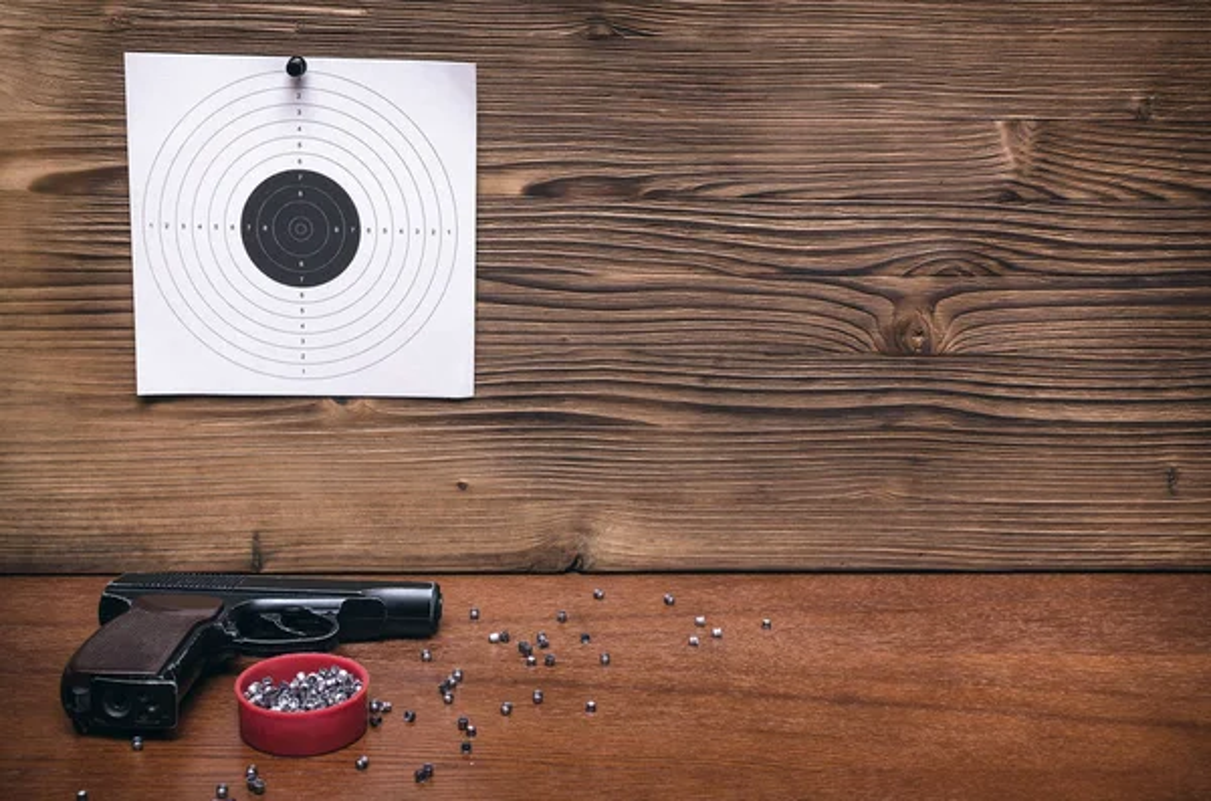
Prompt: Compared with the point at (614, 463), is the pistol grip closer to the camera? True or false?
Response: True.

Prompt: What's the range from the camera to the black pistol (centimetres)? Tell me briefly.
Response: Maybe 73.1 centimeters.

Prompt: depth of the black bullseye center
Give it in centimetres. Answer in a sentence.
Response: Its depth is about 84.3 centimeters.

